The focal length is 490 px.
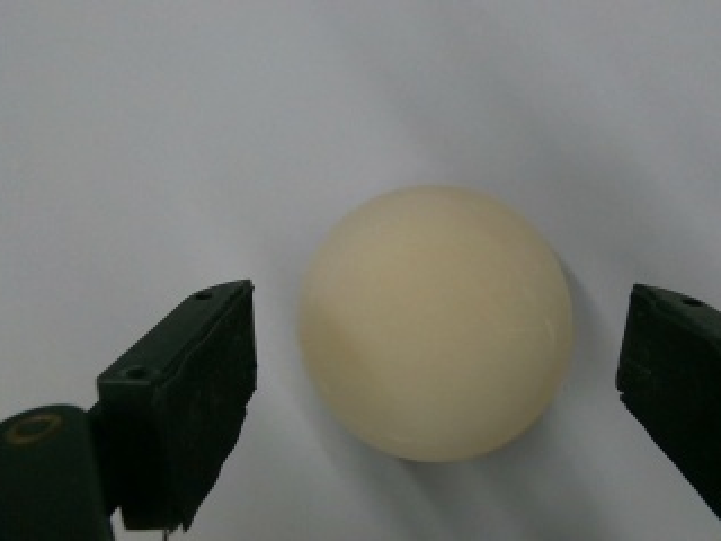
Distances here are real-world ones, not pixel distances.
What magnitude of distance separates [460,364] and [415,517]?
0.054m

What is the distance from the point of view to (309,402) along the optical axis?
0.143 meters

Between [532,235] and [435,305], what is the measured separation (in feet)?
0.105

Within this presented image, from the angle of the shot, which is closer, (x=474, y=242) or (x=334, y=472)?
(x=474, y=242)

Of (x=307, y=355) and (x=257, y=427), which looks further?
(x=257, y=427)

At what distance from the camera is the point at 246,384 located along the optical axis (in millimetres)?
88

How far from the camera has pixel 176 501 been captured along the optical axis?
67 mm

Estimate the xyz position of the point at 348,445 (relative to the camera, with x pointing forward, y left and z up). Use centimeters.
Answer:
(14.0, 0.3, -5.0)

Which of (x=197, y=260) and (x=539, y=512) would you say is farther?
(x=197, y=260)

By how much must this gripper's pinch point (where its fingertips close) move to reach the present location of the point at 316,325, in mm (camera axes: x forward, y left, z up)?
(9, 26, -7)

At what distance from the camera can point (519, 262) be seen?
11.5 centimetres

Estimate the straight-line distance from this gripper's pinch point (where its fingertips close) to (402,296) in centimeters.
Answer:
0.6

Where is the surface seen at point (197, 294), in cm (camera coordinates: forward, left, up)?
(9.0, 2.9, -0.4)

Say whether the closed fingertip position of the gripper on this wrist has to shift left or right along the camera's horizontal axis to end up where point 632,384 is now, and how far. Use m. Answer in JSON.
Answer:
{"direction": "right", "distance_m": 0.034}

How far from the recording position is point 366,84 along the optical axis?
6.26 inches

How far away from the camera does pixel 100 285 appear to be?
0.157 metres

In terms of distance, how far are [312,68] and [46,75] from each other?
0.305 ft

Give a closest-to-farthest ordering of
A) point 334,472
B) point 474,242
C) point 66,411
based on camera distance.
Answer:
1. point 66,411
2. point 474,242
3. point 334,472

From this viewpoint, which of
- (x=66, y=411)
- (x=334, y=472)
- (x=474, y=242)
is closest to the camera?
(x=66, y=411)

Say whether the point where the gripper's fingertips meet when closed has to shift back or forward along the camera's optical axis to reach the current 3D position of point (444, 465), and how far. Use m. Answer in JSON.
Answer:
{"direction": "forward", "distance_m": 0.026}

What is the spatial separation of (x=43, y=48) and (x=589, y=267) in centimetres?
19.8

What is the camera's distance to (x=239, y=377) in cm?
8.5

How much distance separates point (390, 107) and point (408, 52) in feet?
0.066

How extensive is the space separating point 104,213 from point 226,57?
2.56 inches

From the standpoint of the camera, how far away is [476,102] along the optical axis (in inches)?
6.09

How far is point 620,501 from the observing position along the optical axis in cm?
13.2

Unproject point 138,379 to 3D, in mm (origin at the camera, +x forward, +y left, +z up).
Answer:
(64, 28, -14)
